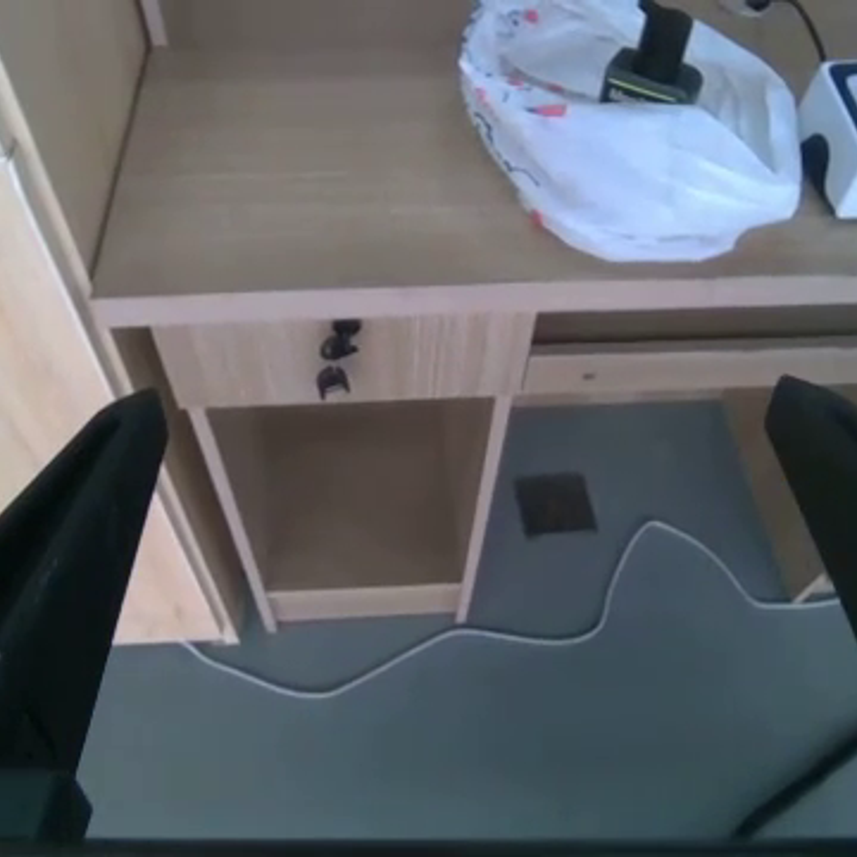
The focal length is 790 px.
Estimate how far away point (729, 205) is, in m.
0.538
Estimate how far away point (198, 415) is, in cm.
69.1
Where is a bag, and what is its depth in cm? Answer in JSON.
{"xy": [646, 179], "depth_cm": 53.0}
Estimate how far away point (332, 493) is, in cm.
109.8
